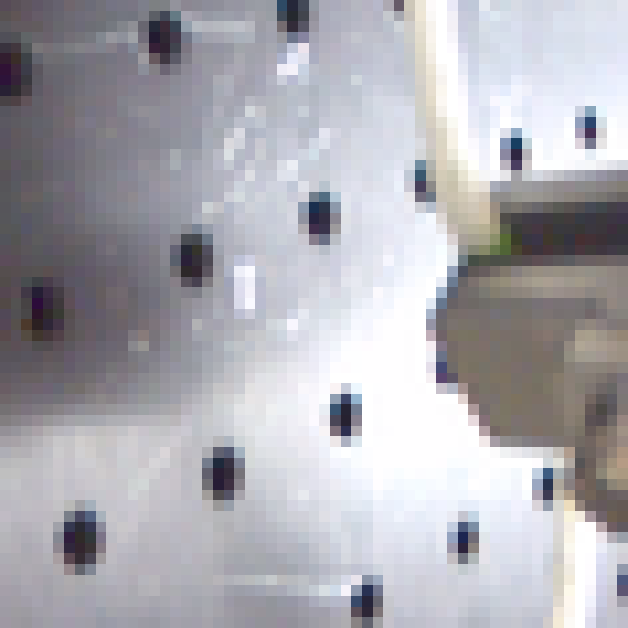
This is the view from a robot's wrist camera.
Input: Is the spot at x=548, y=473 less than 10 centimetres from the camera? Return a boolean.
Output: False
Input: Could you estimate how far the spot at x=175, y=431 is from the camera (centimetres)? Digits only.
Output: 15.7
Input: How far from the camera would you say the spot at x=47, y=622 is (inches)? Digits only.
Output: 5.7
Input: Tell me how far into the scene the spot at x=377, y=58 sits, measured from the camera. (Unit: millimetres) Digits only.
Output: 181
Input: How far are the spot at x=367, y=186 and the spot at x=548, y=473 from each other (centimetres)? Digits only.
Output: 6.4
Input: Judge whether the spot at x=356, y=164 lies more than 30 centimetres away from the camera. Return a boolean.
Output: False
